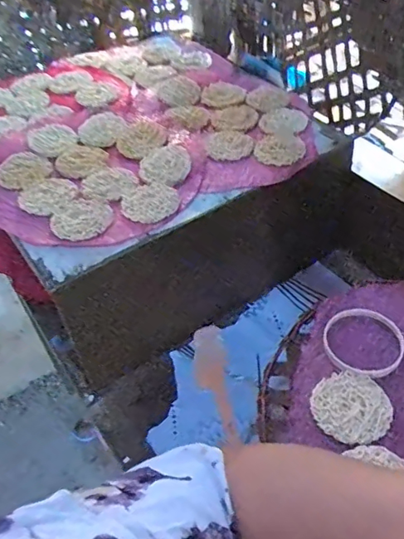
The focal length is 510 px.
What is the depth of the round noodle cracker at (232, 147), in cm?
82.4
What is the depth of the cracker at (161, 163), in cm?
77.8
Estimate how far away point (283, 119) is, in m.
0.863
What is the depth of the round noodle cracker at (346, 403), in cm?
52.4
